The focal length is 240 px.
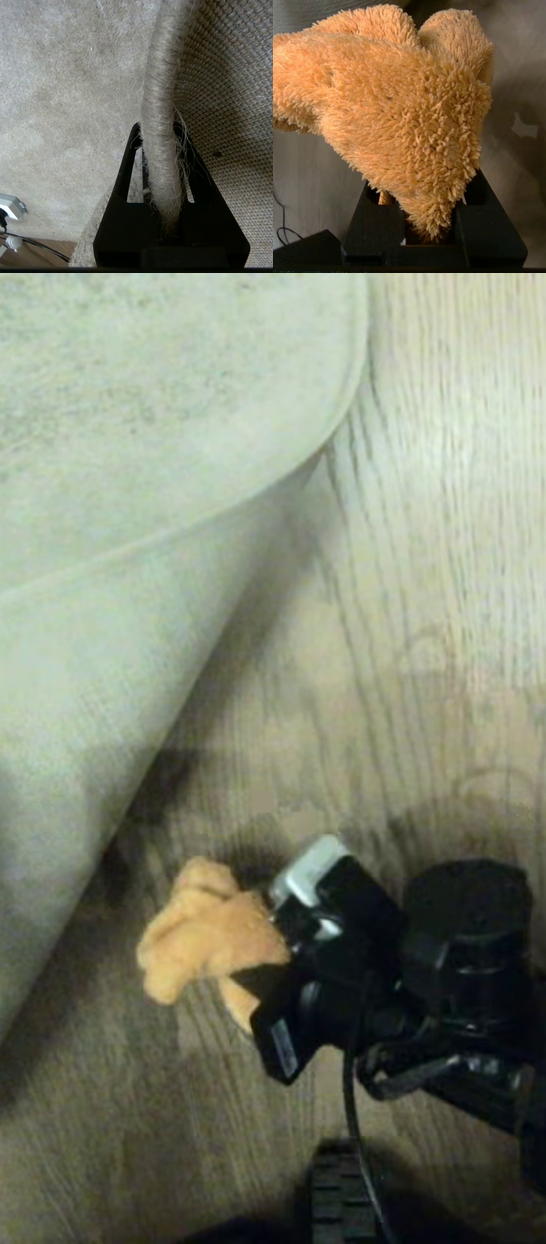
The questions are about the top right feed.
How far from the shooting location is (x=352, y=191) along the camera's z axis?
0.386 m

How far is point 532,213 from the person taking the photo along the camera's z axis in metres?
0.174

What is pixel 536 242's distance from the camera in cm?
17.3

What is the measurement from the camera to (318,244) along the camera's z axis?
1.393ft

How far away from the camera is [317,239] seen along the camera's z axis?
1.429ft
